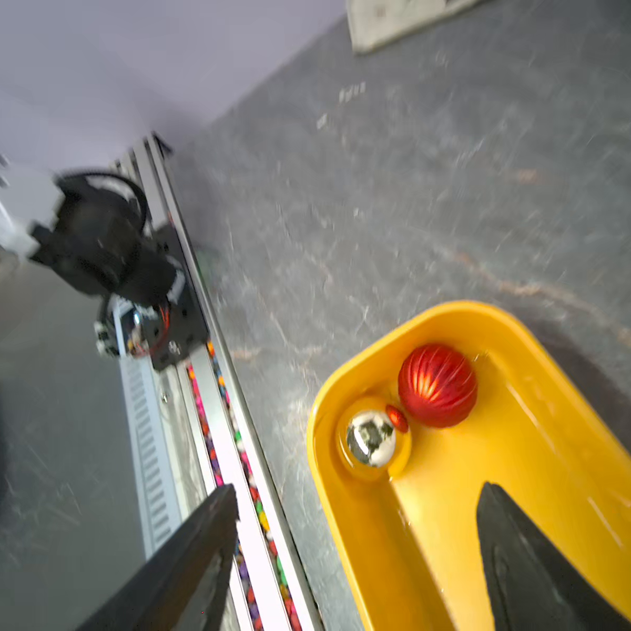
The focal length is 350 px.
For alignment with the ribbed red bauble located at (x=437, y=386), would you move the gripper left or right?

right

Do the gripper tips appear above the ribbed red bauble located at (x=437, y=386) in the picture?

no

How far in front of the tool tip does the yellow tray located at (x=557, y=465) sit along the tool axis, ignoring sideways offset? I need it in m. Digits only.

0.113

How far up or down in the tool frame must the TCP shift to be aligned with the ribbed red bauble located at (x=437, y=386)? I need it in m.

0.066 down

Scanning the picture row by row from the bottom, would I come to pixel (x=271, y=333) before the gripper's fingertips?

no

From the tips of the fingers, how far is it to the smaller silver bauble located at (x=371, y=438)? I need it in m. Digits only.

0.159

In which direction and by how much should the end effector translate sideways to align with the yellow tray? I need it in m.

0.140 to the right

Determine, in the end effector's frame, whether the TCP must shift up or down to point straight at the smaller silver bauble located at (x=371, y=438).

down

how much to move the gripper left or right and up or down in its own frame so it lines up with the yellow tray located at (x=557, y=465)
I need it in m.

0.140 to the right / 0.115 down

